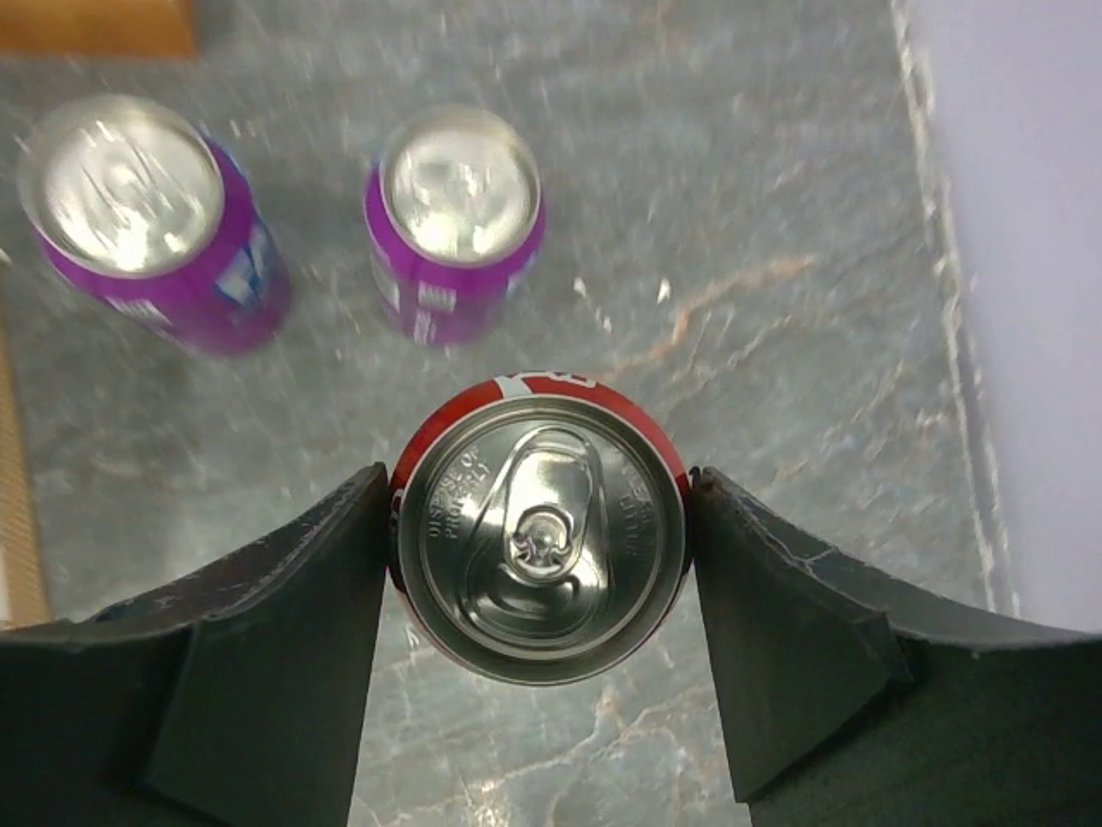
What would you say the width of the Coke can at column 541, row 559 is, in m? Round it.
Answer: About 0.05 m, judging by the image.
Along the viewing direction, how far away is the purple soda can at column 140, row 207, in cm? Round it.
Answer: The purple soda can at column 140, row 207 sits about 20 cm away.
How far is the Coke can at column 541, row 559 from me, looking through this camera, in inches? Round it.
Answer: Close to 5 in.
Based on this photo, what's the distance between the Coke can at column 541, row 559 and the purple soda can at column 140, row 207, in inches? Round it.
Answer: I get 7 in.
